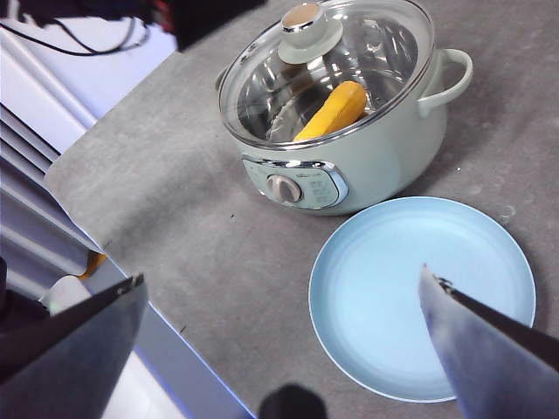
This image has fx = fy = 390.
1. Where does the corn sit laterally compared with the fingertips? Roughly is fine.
Estimate: 6 centimeters right.
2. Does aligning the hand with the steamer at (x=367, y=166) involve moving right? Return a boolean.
true
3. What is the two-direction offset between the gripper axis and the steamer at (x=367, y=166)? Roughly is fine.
Go 8 centimeters right and 3 centimeters down.
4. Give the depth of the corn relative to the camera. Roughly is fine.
It's roughly 46 centimeters from the lens.
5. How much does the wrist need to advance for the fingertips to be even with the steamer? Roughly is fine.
Looks like 26 centimeters.
